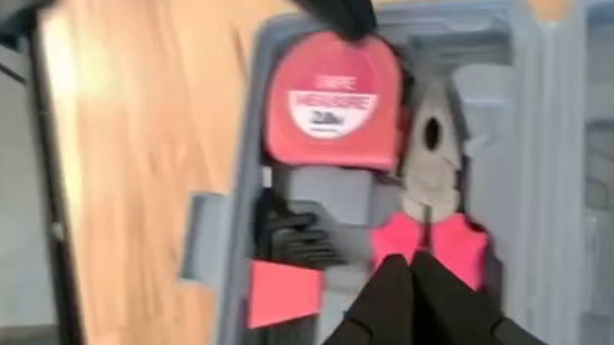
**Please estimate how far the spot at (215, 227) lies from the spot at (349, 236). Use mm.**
approx. 74 millimeters

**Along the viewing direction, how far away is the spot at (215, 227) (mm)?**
approx. 235 millimeters

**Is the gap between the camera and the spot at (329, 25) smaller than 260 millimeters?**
yes

